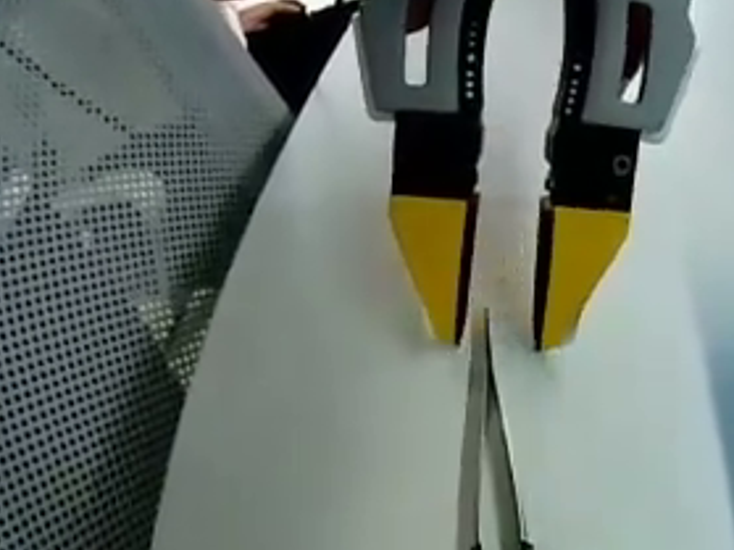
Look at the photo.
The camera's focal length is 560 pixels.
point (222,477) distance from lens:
15.4 centimetres
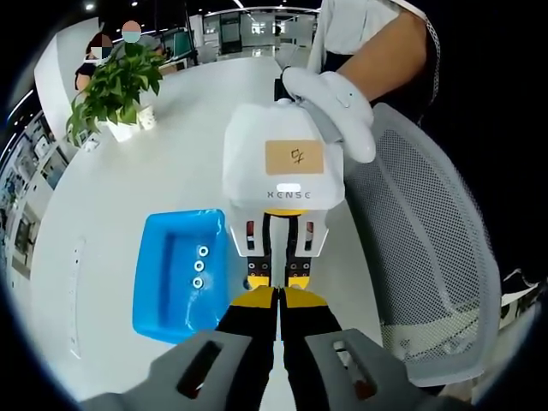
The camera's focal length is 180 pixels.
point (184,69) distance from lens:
107.6 centimetres
